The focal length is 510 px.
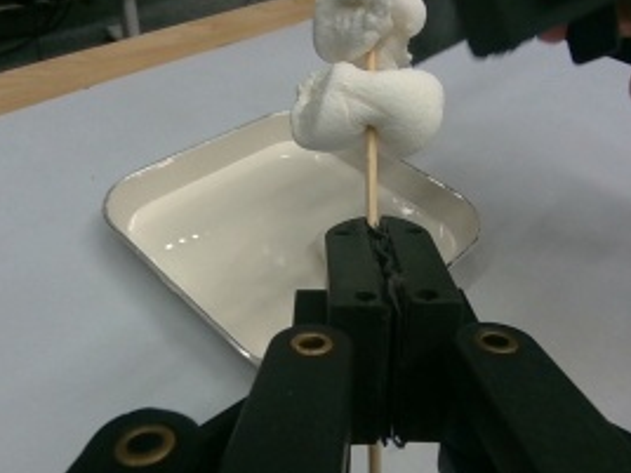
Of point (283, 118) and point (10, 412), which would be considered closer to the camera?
point (10, 412)

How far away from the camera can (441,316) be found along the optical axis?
0.250ft

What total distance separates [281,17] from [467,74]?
0.693 ft

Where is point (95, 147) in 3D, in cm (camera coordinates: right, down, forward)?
(-13.5, -5.5, 31.6)

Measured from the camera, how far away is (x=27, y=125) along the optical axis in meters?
0.327

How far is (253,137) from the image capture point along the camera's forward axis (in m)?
0.313

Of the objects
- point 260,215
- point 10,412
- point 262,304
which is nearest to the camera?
point 10,412

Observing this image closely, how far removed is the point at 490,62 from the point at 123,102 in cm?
30.6

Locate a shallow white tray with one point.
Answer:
(180, 184)

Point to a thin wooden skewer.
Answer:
(370,184)

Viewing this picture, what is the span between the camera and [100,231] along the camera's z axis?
26.4 centimetres

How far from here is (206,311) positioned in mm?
212

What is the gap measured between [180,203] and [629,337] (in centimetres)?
23.7

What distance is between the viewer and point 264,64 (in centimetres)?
41.2

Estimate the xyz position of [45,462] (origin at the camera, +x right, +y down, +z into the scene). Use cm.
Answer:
(-9.5, 8.0, 18.0)

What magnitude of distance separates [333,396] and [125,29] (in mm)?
1931

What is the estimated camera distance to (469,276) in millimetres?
260

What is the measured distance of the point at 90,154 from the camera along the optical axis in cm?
31.1
